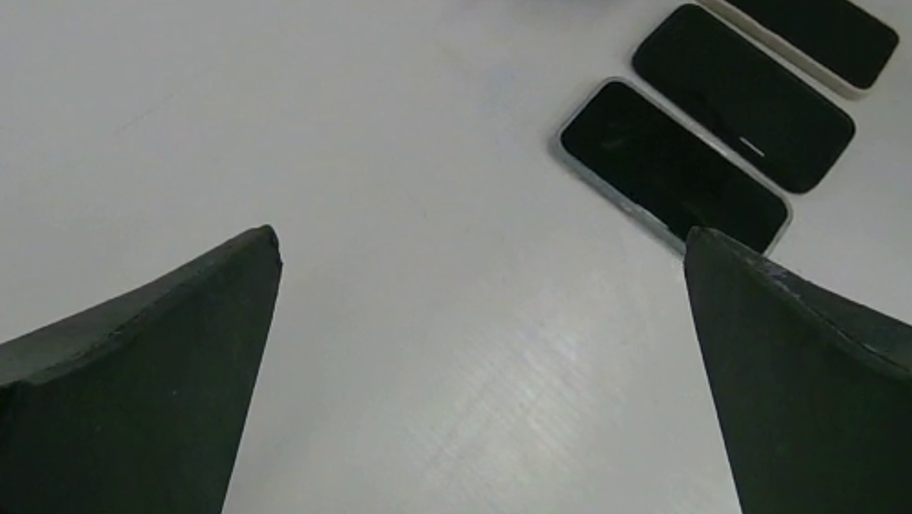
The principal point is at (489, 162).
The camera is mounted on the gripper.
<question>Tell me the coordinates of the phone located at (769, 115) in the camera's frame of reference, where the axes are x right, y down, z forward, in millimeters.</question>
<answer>(191, -32, 484)</answer>
